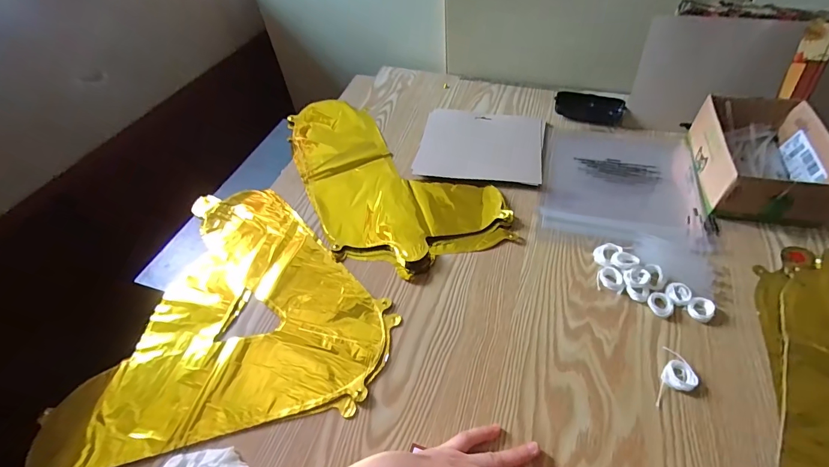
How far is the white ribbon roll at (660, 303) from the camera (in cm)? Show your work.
Endpoints: (650, 294), (671, 315)
Real size ≈ 3.3 cm
Apparent size = √((671 − 650)² + (315 − 294)²) = 30 px
Focal length ≈ 400 px
Distance = focal length × real size / apparent size = 400 × 3.3 / 30 = 44.0 cm
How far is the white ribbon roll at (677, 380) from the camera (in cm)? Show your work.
Endpoints: (665, 346), (658, 407)
Real size ≈ 6.0 cm
Apparent size = √((665 − 658)² + (407 − 346)²) = 61 px
Distance = focal length × real size / apparent size = 400 × 6.0 / 61 = 39.3 cm
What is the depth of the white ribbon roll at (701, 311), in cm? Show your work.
Endpoints: (685, 308), (716, 308)
Real size ≈ 3.3 cm
Apparent size = 716 − 685 = 31 px
Distance = focal length × real size / apparent size = 400 × 3.3 / 31 = 42.6 cm
